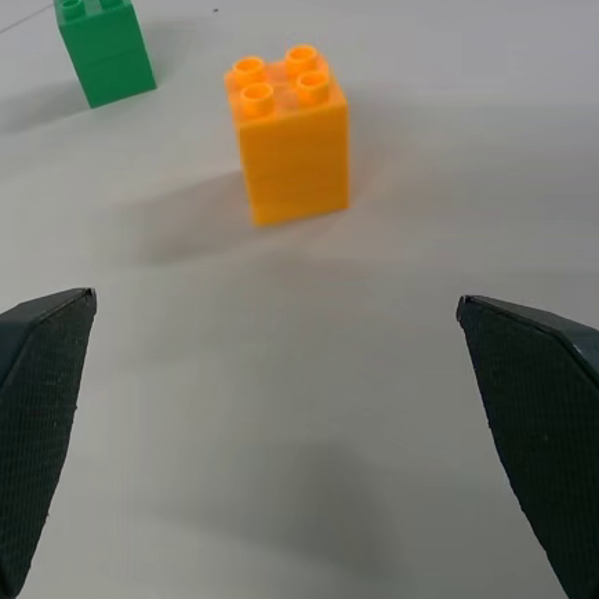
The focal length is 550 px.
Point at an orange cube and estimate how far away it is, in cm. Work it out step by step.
Position in the image: (287, 102)
Edge pixels: (279, 60), (310, 215)
Apparent size = √((310 − 279)² + (215 − 60)²) = 158 px
Physical size ≈ 4.8 cm
Distance = focal length × physical size ÷ apparent size = 550 × 4.8 ÷ 158 = 16.7 cm
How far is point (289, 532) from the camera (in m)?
0.106
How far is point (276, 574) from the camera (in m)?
0.101
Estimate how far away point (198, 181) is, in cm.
19.6
